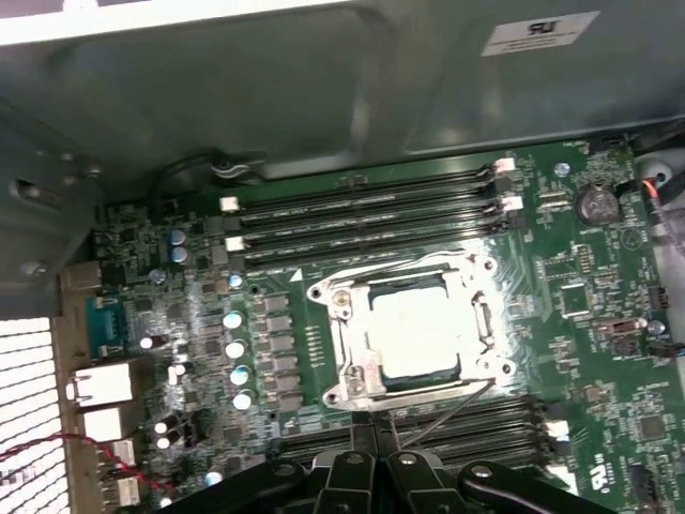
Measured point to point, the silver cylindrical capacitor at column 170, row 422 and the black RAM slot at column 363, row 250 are 131 mm apart.
